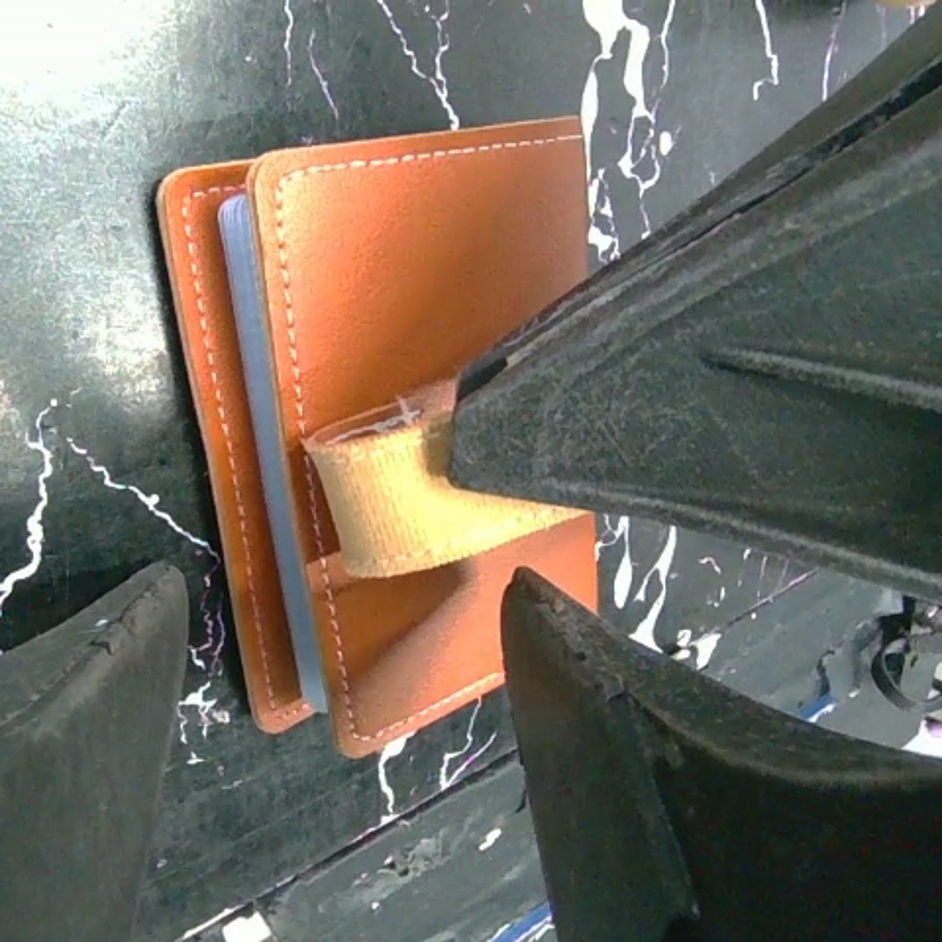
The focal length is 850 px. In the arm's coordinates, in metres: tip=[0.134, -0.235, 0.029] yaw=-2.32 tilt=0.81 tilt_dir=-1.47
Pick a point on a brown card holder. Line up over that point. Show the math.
Brown card holder: pixel (420, 230)
Spot straight below the gripper: (338, 579)
Offset right in the picture: about 0.012 m
Offset up in the picture: about 0.059 m
Picture right, in the arm's axes = (cos(yaw), sin(yaw)) = (cos(-2.32), sin(-2.32)) = (-0.681, -0.732)
Picture up, in the arm's axes = (-sin(yaw), cos(yaw)) = (0.732, -0.681)
Move = offset right * picture right + offset up * picture up = 0.012 * (-0.681, -0.732) + 0.059 * (0.732, -0.681) = (0.035, -0.049) m
New position = tip + move = (0.134, -0.235) + (0.035, -0.049) = (0.169, -0.284) m
Distance to move = sqrt(0.035^2 + (-0.049)^2) = 0.060 m
Lined up before moving (within 0.02 m)? 0.060 >= 0.02, so no
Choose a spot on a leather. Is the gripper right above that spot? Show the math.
Leather: pixel (197, 187)
Spot straight below the gripper: (338, 579)
Offset right in the picture: about -0.017 m
Offset up in the picture: about 0.066 m
Picture right, in the arm's axes = (cos(yaw), sin(yaw)) = (cos(-2.32), sin(-2.32)) = (-0.681, -0.732)
Picture up, in the arm's axes = (-sin(yaw), cos(yaw)) = (0.732, -0.681)
Move = offset right * picture right + offset up * picture up = -0.017 * (-0.681, -0.732) + 0.066 * (0.732, -0.681) = (0.060, -0.033) m
New position = tip + move = (0.134, -0.235) + (0.060, -0.033) = (0.194, -0.268) m
Distance to move = sqrt(0.060^2 + (-0.033)^2) = 0.068 m
Lined up (within 0.02 m)? 0.068 >= 0.02, so no
